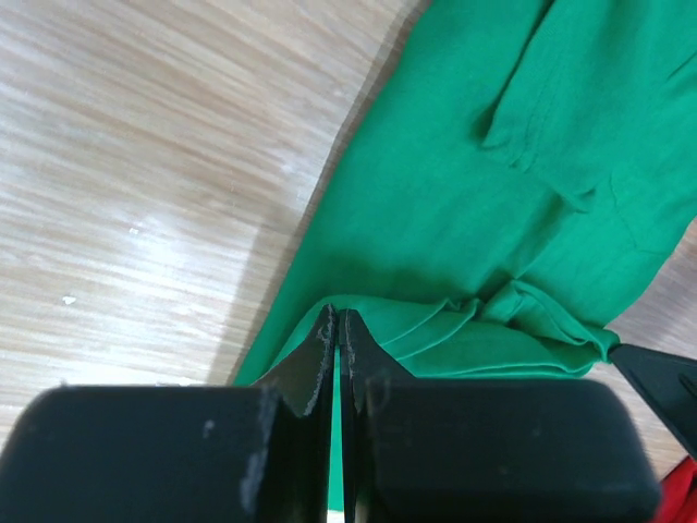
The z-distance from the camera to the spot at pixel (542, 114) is 17.2 centimeters.
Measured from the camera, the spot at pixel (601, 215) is 22.2 centimeters away.
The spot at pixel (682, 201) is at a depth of 23.6 centimeters.
